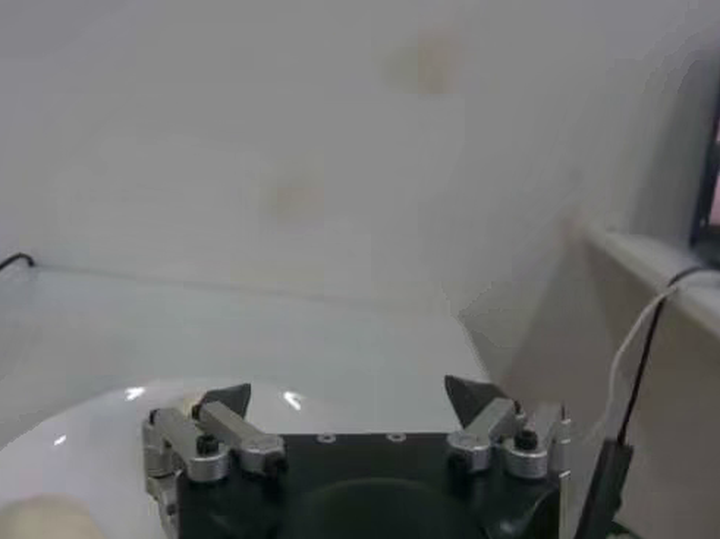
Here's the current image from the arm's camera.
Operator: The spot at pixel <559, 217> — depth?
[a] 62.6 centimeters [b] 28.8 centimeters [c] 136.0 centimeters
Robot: a
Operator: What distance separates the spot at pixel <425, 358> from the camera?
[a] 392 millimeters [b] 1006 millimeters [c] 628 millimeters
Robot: c
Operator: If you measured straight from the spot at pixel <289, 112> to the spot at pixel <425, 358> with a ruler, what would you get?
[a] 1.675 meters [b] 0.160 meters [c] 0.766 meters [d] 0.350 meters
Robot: d
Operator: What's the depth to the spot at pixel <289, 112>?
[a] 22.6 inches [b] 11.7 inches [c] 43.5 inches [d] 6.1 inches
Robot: a
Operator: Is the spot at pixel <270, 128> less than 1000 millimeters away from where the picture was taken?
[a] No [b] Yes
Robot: b
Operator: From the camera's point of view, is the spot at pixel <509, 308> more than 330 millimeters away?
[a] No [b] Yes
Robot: b
